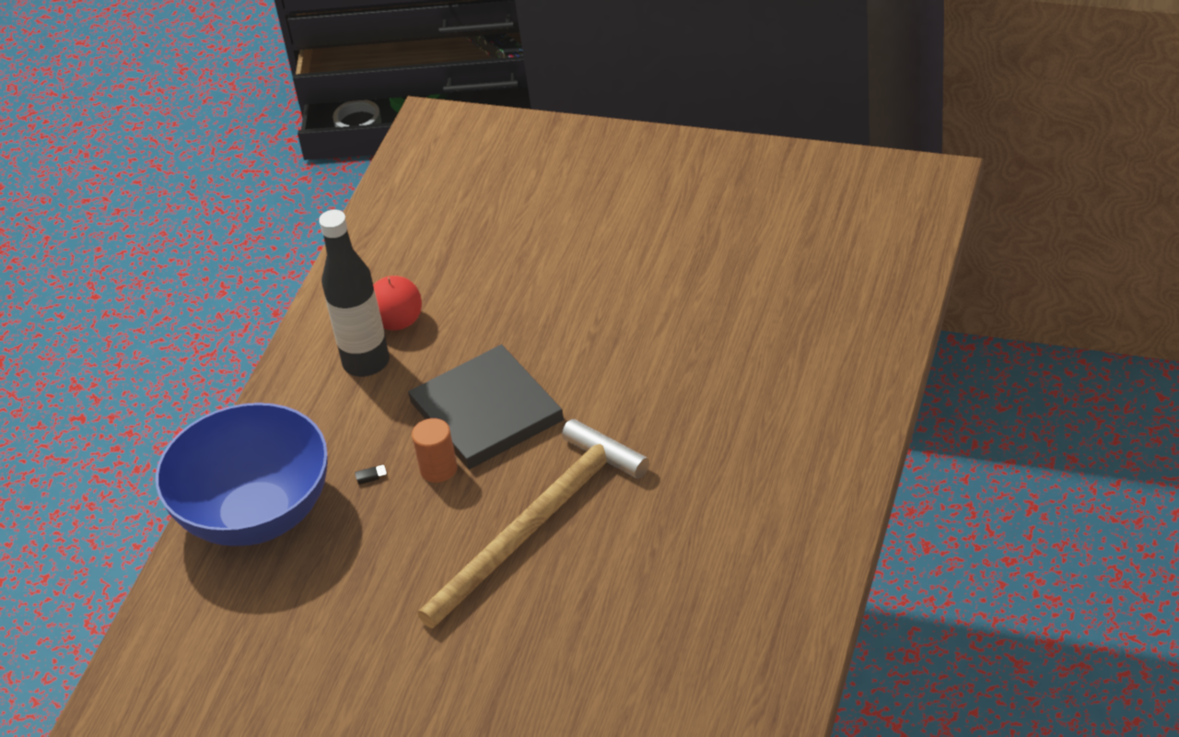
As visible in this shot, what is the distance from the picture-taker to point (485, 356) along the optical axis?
2.723 meters

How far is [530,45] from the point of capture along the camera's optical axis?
333.6 centimetres

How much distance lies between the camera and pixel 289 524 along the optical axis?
2.515 meters

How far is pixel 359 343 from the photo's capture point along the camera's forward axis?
2.708m

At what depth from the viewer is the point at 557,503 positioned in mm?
2542

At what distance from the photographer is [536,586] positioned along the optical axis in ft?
8.133

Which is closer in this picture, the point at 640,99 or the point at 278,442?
the point at 278,442

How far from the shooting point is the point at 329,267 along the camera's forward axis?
8.675ft

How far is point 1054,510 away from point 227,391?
1.455 m

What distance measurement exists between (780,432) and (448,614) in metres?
0.454

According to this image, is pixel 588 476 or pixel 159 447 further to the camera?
pixel 159 447

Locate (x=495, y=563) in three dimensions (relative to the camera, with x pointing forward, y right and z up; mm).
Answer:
(2487, -105, -217)

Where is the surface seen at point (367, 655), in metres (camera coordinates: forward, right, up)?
(2.433, -0.242, -0.313)

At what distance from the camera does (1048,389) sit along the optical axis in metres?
3.776

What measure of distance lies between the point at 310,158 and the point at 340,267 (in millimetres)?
1805

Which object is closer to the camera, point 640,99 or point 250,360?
point 640,99

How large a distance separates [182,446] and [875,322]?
0.845m
